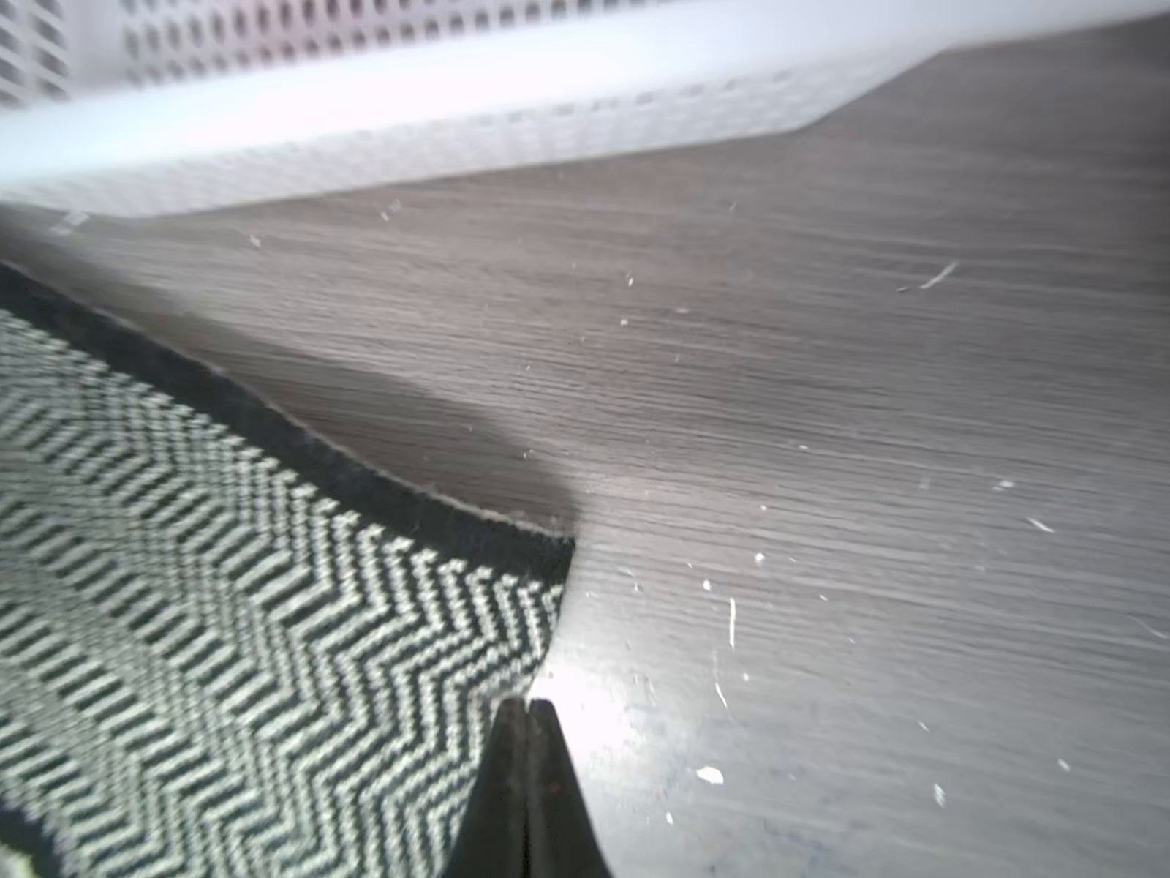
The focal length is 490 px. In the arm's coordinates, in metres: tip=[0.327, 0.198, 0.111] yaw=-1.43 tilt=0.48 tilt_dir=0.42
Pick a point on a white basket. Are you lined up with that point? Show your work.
White basket: at (131, 107)
Spot straight below the gripper: (548, 721)
Gap right in the picture ~ -0.081 m
Gap up in the picture ~ 0.111 m
Picture right, in the arm's axes = (cos(yaw), sin(yaw)) = (cos(-1.43), sin(-1.43)) = (0.140, -0.990)
Picture up, in the arm's axes = (-sin(yaw), cos(yaw)) = (0.990, 0.140)
Move = gap right * picture right + gap up * picture up = -0.081 * (0.140, -0.990) + 0.111 * (0.990, 0.140) = (0.099, 0.096) m
Goal = tip + move = (0.327, 0.198) + (0.099, 0.096) = (0.426, 0.294) m
Length of the move = sqrt(0.099**2 + 0.096**2) = 0.138 m
Lined up (within 0.02 m)? 0.138 >= 0.02, so no
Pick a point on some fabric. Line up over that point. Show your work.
Fabric: at (199, 644)
Spot straight below the gripper: (548, 721)
Gap right in the picture ~ -0.155 m
Gap up in the picture ~ -0.029 m (measured in the arm's xy plane; from this camera angle, the point appears above the landing spot)
Picture right, in the arm's axes = (cos(yaw), sin(yaw)) = (cos(-1.43), sin(-1.43)) = (0.140, -0.990)
Picture up, in the arm's axes = (-sin(yaw), cos(yaw)) = (0.990, 0.140)
Move = gap right * picture right + gap up * picture up = -0.155 * (0.140, -0.990) + (-0.029) * (0.990, 0.140) = (-0.050, 0.149) m
Goal = tip + move = (0.327, 0.198) + (-0.050, 0.149) = (0.277, 0.347) m
Length of the move = sqrt((-0.050)**2 + 0.149**2) = 0.157 m
Lined up to begin with (within 0.02 m)? 0.157 >= 0.02, so no
